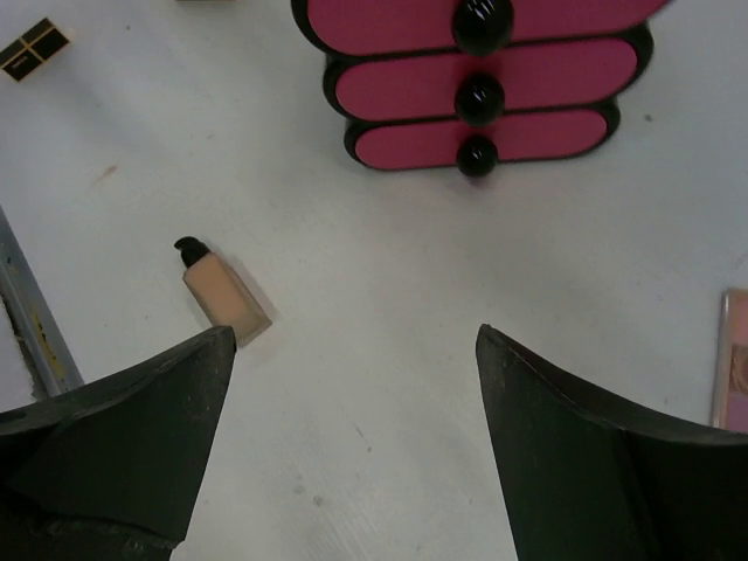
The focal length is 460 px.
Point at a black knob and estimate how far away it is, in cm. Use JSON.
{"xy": [482, 22], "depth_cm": 21.6}
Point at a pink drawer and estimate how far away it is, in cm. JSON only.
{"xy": [586, 70], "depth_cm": 26.5}
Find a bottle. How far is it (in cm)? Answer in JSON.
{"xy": [214, 283], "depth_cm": 33.9}
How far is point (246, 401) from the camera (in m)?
0.337
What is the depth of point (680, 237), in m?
0.320
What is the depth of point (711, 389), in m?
0.286
